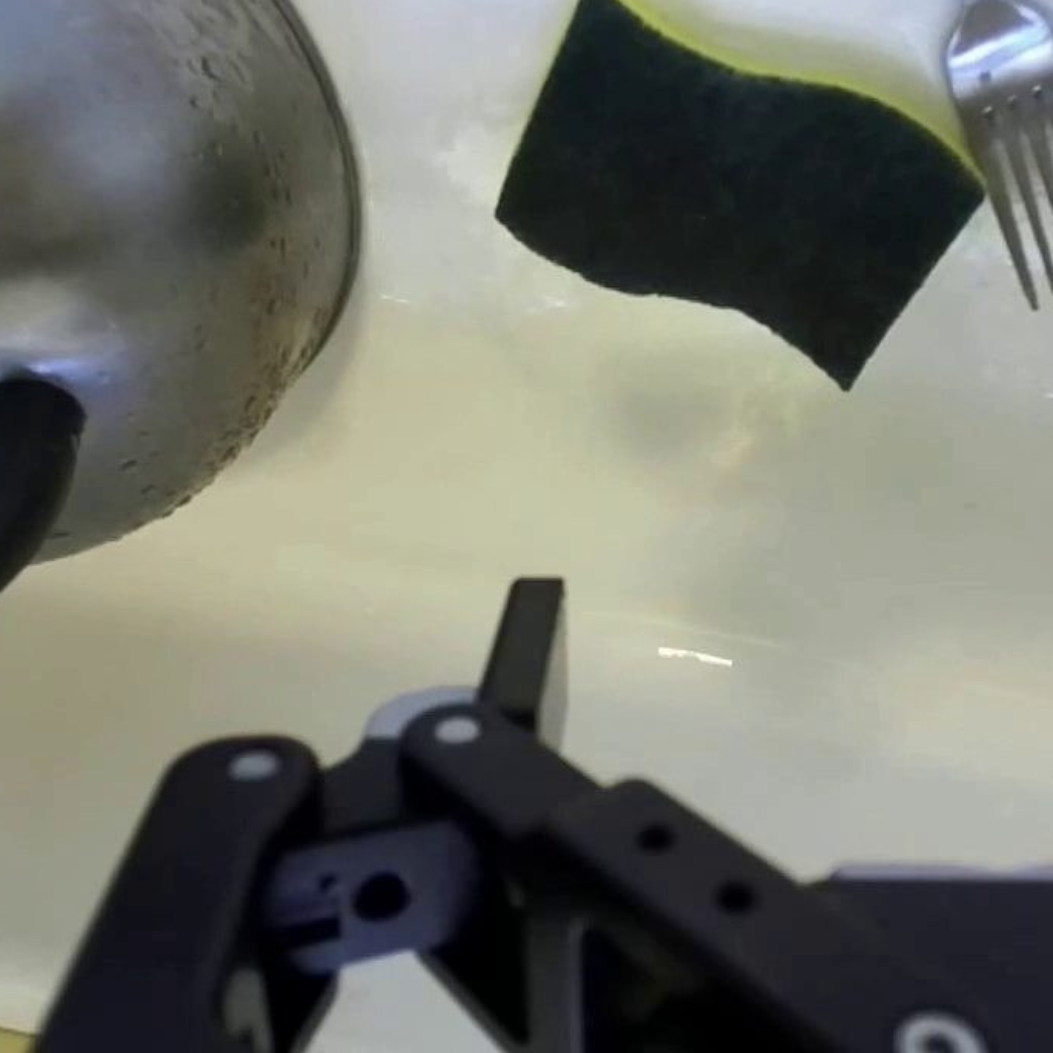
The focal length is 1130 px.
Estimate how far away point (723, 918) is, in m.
0.08
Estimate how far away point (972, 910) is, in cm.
9.2
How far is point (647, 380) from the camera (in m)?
0.36
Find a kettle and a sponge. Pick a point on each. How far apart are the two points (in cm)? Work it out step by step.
Kettle: pixel (11, 174), depth ~ 23.6 cm
Sponge: pixel (723, 186), depth ~ 30.8 cm
Gap in the image plane ~ 15.5 cm
Depth gap = 30.8 - 23.6 = 7.2 cm
Straight-line distance = sqrt(gap in the image plane**2 + depth gap**2) = sqrt(15.5**2 + 7.2**2) = 17.1 cm
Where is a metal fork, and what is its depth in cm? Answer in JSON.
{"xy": [1003, 56], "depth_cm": 28.6}
